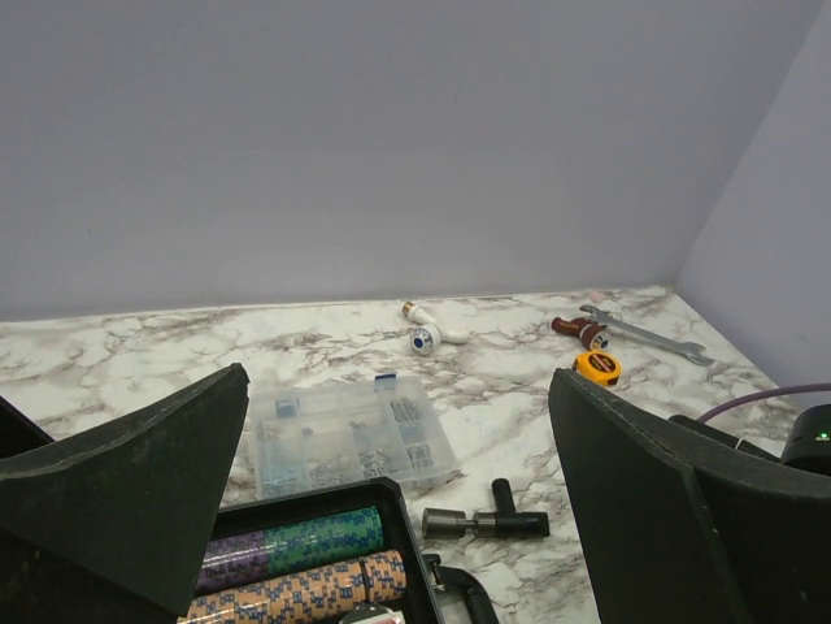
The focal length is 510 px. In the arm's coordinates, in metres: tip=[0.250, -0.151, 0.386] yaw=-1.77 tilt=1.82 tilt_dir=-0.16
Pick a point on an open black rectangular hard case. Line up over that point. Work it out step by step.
Open black rectangular hard case: at (314, 498)
Spot straight below the gripper: below the picture
Gap right in the picture: about -0.040 m
Gap up in the picture: about 0.176 m
Picture right, in the arm's axes = (cos(yaw), sin(yaw)) = (cos(-1.77), sin(-1.77)) = (-0.198, -0.980)
Picture up, in the arm's axes = (-sin(yaw), cos(yaw)) = (0.980, -0.198)
Move = gap right * picture right + gap up * picture up = -0.040 * (-0.198, -0.980) + 0.176 * (0.980, -0.198) = (0.180, 0.004) m
New position = tip + move = (0.250, -0.151) + (0.180, 0.004) = (0.430, -0.147) m
Length of the move = sqrt(0.180^2 + 0.004^2) = 0.180 m
Lined up to begin with (within 0.02 m)? 0.180 >= 0.02, so no
